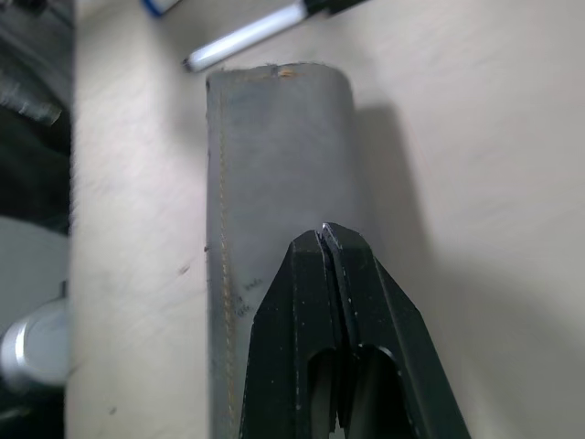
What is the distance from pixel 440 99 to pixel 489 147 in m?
0.03

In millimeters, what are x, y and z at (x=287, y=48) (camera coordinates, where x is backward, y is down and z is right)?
(-186, -88, 0)

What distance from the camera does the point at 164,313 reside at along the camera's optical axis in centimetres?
16.0

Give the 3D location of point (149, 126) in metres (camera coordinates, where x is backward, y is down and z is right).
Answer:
(-0.206, -0.052, -0.080)

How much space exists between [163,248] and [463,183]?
5.26 inches

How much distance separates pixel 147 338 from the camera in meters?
0.16

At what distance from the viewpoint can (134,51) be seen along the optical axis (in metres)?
0.23

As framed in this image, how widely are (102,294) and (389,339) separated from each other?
0.531 feet

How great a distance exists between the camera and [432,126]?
0.14m

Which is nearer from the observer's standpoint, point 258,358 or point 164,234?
point 258,358

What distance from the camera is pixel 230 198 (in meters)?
0.11

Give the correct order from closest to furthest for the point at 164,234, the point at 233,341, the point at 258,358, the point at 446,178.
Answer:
the point at 258,358
the point at 233,341
the point at 446,178
the point at 164,234

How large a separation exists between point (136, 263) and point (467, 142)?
15.6 cm

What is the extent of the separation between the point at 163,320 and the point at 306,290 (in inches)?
4.46

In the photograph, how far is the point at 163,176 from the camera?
18.8cm

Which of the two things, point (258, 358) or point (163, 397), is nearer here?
point (258, 358)

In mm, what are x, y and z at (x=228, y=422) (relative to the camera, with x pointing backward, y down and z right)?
(-92, 53, -16)

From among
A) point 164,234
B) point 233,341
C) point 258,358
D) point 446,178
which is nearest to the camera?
point 258,358

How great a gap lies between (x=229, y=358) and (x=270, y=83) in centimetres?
8.9

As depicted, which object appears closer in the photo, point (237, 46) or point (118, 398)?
point (118, 398)

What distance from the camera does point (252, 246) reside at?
0.11 meters

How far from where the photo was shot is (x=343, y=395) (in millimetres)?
63

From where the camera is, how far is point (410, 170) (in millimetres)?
141
